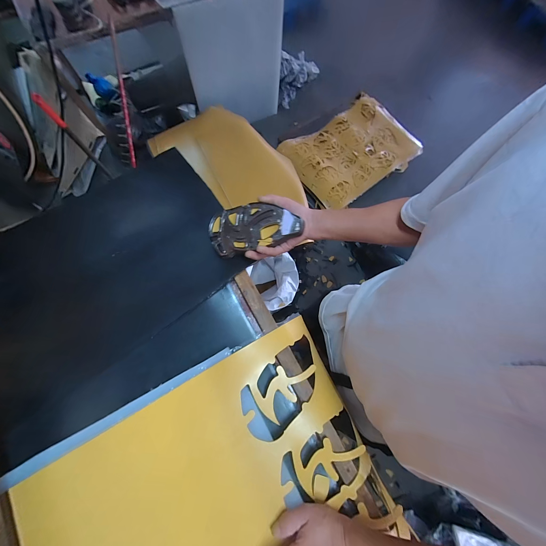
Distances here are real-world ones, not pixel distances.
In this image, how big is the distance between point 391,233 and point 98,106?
88.41 inches

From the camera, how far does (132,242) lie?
561 millimetres

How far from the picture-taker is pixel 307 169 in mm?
1515

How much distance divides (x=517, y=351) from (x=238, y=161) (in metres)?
1.43

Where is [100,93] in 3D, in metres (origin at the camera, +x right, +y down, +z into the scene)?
(-1.211, -1.257, 1.627)

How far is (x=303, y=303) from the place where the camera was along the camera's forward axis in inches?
56.17

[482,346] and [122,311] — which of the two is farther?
[122,311]

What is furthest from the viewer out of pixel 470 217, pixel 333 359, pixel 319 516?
pixel 333 359

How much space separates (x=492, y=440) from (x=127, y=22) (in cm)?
194.4

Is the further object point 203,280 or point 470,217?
point 203,280

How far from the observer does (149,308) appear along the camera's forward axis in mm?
518

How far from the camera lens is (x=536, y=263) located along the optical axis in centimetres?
16.6

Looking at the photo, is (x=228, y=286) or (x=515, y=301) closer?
(x=515, y=301)

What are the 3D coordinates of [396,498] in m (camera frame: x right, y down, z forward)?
(0.591, 1.078, 1.108)

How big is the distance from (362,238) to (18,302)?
0.74 m

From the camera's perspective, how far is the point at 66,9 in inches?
41.03

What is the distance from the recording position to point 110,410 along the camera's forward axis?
17.04 inches

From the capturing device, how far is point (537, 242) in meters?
0.17

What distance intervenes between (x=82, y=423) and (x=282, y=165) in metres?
1.45

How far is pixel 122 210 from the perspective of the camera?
577mm

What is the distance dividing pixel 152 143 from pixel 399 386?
1.61 m

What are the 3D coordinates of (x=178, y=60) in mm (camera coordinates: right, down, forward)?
(-531, -1196, 1309)

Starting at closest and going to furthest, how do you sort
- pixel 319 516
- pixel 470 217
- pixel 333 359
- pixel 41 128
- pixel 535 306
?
pixel 535 306 < pixel 470 217 < pixel 319 516 < pixel 333 359 < pixel 41 128
